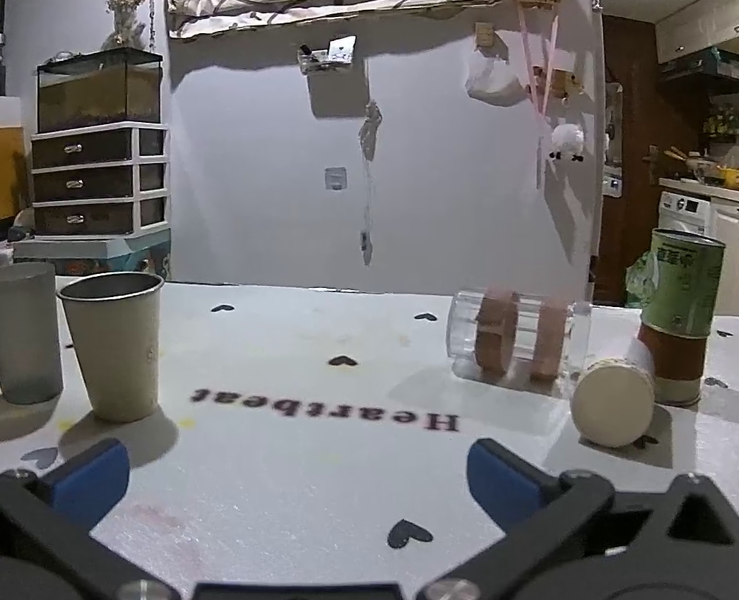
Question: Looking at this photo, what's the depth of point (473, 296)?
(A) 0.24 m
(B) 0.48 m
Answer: (B)

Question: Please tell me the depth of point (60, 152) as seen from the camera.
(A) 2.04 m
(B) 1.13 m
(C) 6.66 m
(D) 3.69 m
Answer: (B)

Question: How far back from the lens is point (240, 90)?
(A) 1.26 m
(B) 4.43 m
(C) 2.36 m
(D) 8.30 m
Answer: (A)

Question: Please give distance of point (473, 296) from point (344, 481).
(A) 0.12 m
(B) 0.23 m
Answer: (B)

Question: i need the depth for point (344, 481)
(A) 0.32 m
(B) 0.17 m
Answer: (A)

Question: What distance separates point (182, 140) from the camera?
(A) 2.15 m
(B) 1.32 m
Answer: (B)

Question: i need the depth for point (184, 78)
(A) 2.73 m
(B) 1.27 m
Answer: (B)

